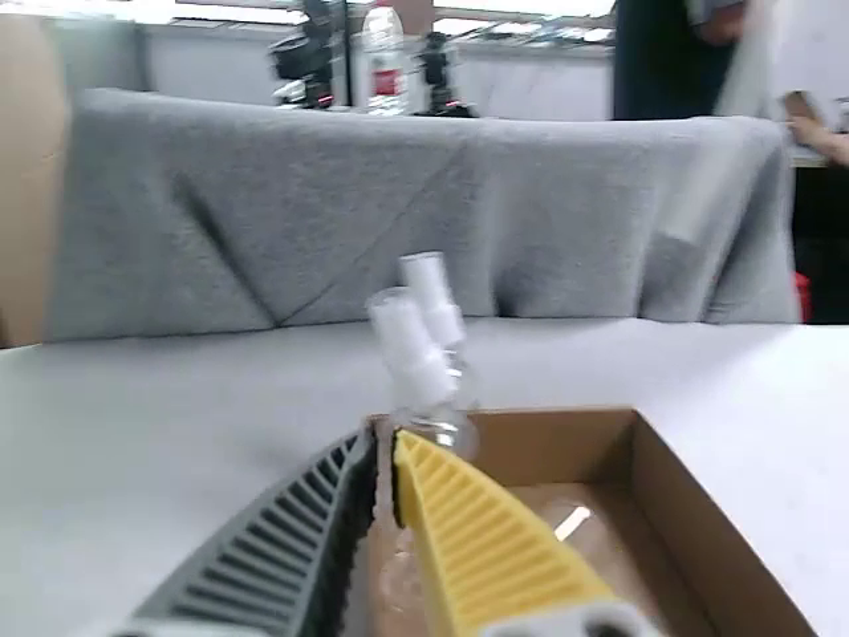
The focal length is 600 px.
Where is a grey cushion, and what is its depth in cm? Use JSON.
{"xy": [399, 199], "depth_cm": 35.9}
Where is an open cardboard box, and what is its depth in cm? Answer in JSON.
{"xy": [677, 510], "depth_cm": 29.9}
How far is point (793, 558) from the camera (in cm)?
30.2
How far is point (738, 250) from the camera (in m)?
0.467
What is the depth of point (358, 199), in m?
0.356
